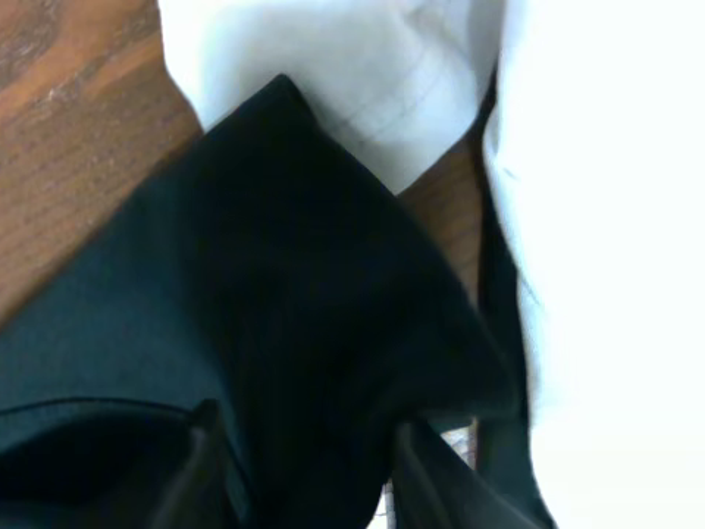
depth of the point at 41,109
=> Somewhere near 11.6 centimeters.
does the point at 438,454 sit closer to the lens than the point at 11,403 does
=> Yes.
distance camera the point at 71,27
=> 11.3 centimeters or so.
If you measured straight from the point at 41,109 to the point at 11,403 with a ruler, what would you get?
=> Around 8.5 centimeters.
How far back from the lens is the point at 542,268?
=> It's 10.8 centimeters away.
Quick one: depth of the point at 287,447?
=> Close to 12.6 centimeters.
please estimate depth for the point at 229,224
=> Somewhere near 11.6 centimeters.
